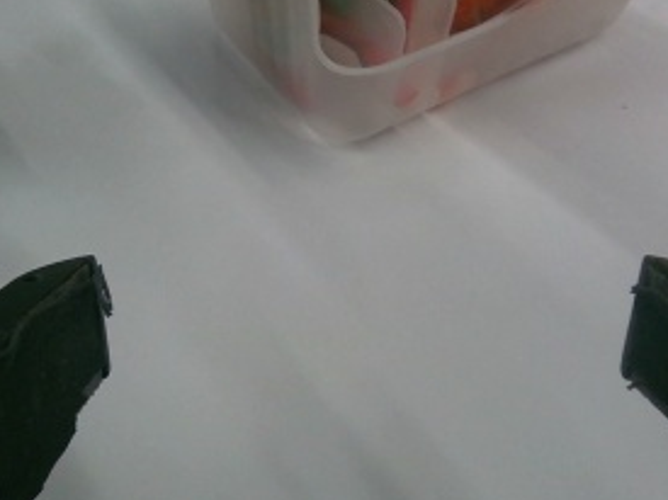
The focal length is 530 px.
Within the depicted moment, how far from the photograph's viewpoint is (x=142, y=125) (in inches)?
9.85

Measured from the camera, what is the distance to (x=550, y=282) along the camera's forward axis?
219mm

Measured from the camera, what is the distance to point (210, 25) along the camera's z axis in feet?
0.970

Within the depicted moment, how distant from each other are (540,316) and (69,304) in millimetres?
181

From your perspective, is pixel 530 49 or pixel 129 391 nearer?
pixel 129 391

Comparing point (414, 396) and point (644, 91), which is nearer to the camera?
point (414, 396)

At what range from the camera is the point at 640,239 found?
0.235 m

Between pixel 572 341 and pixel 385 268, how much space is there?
77 millimetres

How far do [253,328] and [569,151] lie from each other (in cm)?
17.7

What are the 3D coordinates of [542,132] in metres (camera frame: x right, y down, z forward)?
(0.105, -0.059, 0.267)

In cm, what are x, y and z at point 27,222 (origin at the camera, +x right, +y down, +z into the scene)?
(-12.8, -1.2, 21.5)

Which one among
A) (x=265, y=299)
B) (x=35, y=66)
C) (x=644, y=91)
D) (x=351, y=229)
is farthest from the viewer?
(x=644, y=91)

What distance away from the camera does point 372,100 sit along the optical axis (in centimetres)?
22.3

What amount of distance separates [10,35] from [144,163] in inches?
5.02

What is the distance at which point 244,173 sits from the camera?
23.8 cm

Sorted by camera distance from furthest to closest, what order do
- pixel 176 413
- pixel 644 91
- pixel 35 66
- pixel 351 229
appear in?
pixel 644 91
pixel 35 66
pixel 351 229
pixel 176 413

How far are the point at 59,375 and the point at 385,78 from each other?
175mm

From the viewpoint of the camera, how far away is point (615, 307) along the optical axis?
8.47 inches

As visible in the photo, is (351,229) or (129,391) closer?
(129,391)

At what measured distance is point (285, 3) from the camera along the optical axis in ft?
0.681

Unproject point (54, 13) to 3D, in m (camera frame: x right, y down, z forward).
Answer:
(-0.160, -0.136, 0.294)

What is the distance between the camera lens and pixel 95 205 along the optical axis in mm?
223
